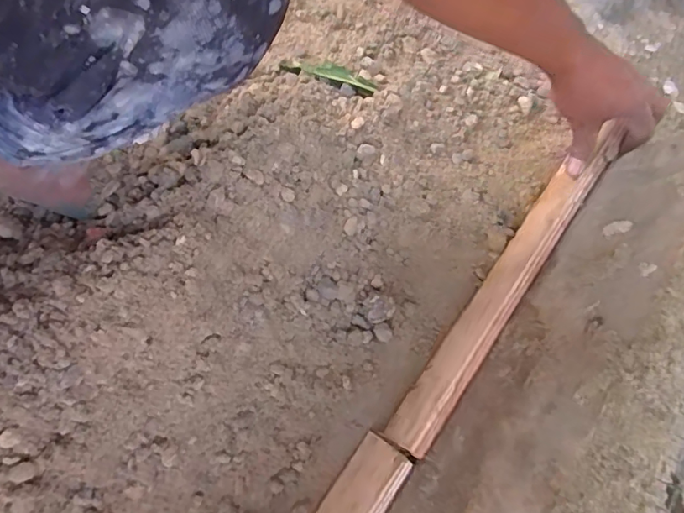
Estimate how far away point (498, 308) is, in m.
0.50
